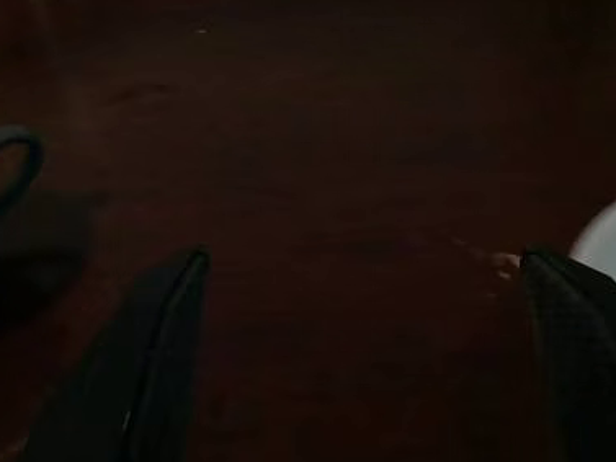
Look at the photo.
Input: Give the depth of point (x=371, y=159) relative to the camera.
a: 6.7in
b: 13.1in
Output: b: 13.1in
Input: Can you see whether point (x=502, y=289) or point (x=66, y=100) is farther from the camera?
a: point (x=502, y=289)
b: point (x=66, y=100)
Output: b: point (x=66, y=100)
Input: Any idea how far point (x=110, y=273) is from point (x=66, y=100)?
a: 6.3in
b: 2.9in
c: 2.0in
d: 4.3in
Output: a: 6.3in
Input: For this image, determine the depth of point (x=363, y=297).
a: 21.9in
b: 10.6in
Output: b: 10.6in
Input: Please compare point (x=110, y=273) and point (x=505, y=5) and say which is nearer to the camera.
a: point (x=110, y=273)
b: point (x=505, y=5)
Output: a: point (x=110, y=273)
